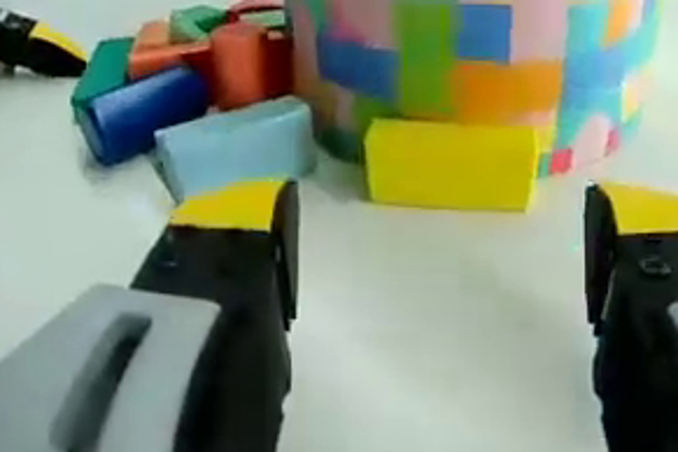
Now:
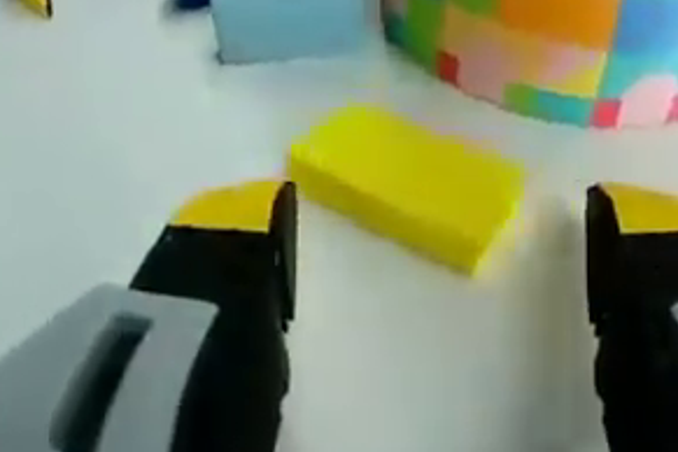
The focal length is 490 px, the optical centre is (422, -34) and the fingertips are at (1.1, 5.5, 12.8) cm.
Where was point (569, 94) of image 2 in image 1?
[529, 153]
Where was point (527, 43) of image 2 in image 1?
[486, 120]
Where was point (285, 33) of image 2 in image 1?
[236, 169]
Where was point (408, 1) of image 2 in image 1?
[353, 111]
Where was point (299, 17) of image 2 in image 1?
[248, 149]
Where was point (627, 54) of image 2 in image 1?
[571, 108]
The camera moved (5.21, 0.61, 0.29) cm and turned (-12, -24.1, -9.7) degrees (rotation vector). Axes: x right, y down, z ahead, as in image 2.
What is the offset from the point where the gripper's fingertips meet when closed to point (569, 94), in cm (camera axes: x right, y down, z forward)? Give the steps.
Match in image 1: (529, 153)
Lens distortion: large, but it has little effect on this depth
Corrected for the turn = (529, 153) rotated by (12, 24.1, 9.7) degrees = (734, 101)
Disparity in x = 734 - 569 = 165 px
Pixels from centre = 734 - 422 = 312 px
Depth = (focal length × move right - pixels from centre × move ahead) / disparity = (490 × 5.21 - 312 × 0.29) / 165 = (2552.9 - 90.48) / 165 = 2462.42 / 165 = 14.9 cm
Right of the camera ≈ 4.7 cm
Down from the camera ≈ 4.1 cm
From the fingertips = (right, down, depth) - fingertips = (4.7, 4.1, 14.9) - (1.1, 5.5, 12.8) = (3.6, -1.4, 2.1) cm
If I closed now, would that point be between the fingertips? no
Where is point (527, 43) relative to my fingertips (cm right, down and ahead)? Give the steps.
Match in image 1: (486, 120)
Lens distortion: small
Corrected for the turn = (486, 120) rotated by (12, 24.1, 9.7) degrees = (690, 54)
Disparity in x = 690 - 527 = 163 px
Pixels from centre = 690 - 422 = 268 px
Depth = (focal length × move right - pixels from centre × move ahead) / disparity = (490 × 5.21 - 268 × 0.29) / 163 = (2552.9 - 77.72) / 163 = 2475.18 / 163 = 15.2 cm
Right of the camera = (x - centre x) × depth / focal length = (527 - 422) × 15.2 / 490 = 3.3 cm
Down from the camera = (y - centre y) × depth / focal length = (43 - (-34)) × 15.2 / 490 = 2.4 cm
From the fingertips = (right, down, depth) - fingertips = (3.3, 2.4, 15.2) - (1.1, 5.5, 12.8) = (2.2, -3.1, 2.4) cm
If I closed now, would that point be between the fingertips? no
